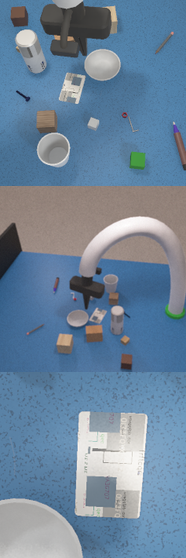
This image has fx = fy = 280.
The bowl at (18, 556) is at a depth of 23.4 cm.
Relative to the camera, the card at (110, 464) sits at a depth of 22.9 cm.
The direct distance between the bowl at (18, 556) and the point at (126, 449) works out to 12.9 cm.
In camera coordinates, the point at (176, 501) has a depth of 23.5 cm.
